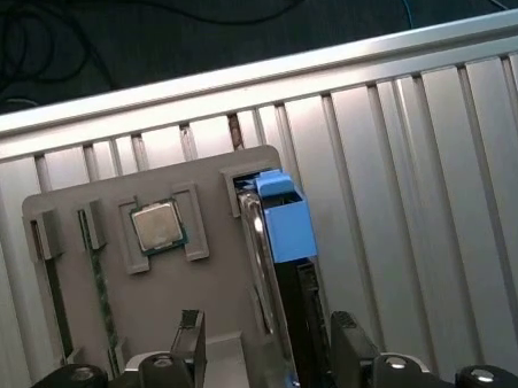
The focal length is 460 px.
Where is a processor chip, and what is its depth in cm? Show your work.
Location: (159, 227)
Edges: (151, 204), (164, 248)
Size in pixels = √((164 - 151)² + (248 - 204)²) = 46 px
Physical size ≈ 3.5 cm
Distance = focal length · physical size / size in pixels = 460 · 3.5 / 46 = 35.0 cm
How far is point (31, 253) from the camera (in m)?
0.33
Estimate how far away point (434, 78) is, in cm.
38.1
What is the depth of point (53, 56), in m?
1.19
